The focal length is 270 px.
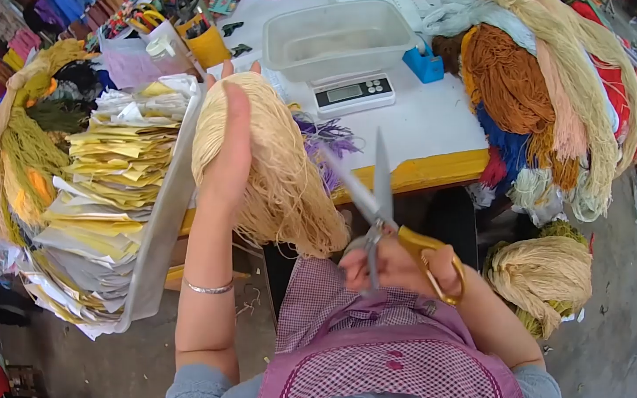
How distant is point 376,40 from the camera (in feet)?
1.634

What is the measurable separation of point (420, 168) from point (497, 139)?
16.3 cm

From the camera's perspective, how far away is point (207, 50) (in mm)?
545

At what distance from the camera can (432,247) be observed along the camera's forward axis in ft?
0.838

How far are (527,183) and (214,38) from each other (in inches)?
28.86

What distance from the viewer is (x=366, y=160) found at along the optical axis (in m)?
0.458

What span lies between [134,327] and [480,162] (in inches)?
58.71

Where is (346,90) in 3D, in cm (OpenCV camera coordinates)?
(5.4, -20.7, 48.9)

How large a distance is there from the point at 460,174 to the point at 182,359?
51.4 centimetres

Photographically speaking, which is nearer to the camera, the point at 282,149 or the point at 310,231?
the point at 282,149

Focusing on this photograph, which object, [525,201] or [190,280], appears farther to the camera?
[525,201]

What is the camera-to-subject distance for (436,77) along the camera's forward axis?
484mm

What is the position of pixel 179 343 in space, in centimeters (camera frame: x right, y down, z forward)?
(-17.9, 18.5, 28.4)

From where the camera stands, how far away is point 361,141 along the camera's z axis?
475 mm

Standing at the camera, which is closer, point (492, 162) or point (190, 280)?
point (190, 280)

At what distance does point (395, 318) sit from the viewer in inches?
16.63

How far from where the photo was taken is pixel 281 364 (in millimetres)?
266

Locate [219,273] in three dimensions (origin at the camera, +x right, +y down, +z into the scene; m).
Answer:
(-0.109, 0.081, 0.281)

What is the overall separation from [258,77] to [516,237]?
1.097 metres

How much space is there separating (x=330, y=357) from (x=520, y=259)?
68.1 centimetres

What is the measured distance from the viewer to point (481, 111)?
1.356 feet
